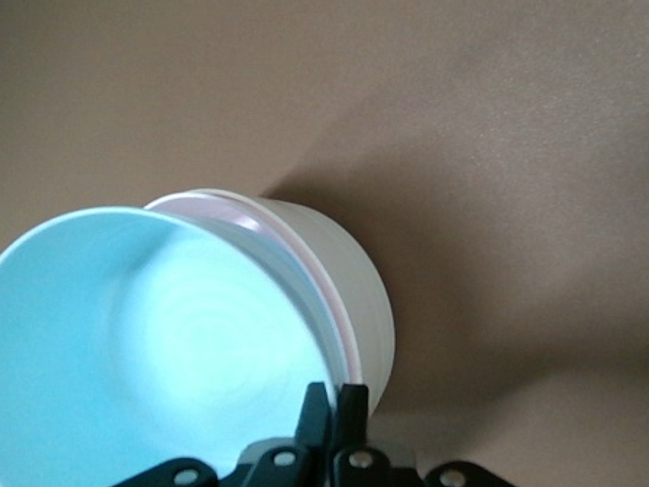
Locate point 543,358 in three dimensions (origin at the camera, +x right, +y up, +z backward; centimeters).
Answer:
(7.6, -4.0, -19.0)

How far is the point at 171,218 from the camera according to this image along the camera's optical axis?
5.92 inches

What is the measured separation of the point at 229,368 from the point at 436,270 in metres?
0.08

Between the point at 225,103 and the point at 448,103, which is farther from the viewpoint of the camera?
the point at 225,103

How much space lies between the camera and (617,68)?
15.9 centimetres

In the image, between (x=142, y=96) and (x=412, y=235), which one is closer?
(x=412, y=235)

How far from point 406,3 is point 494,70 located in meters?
0.04

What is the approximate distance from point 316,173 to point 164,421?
0.361ft

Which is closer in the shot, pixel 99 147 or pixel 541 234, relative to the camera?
pixel 541 234

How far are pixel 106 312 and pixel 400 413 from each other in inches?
4.69

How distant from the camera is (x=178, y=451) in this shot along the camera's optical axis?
0.692 feet

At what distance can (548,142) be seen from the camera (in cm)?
17.5

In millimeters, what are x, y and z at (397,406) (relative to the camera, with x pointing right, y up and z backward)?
(30, -66, -230)

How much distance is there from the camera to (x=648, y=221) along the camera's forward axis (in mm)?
162

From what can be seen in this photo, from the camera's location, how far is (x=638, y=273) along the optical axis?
0.547ft

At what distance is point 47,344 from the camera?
0.637 feet

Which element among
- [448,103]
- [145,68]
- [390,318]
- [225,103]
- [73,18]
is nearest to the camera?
[448,103]

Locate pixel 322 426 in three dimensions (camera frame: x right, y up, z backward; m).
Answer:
(0.000, -0.044, -0.137)

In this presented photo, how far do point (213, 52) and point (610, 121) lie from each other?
0.564 feet

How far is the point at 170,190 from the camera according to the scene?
0.29 m

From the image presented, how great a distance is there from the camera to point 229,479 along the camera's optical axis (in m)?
0.12

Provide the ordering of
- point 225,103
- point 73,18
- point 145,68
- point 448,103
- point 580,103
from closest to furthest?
point 580,103 → point 448,103 → point 225,103 → point 145,68 → point 73,18

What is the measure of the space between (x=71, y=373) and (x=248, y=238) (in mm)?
87
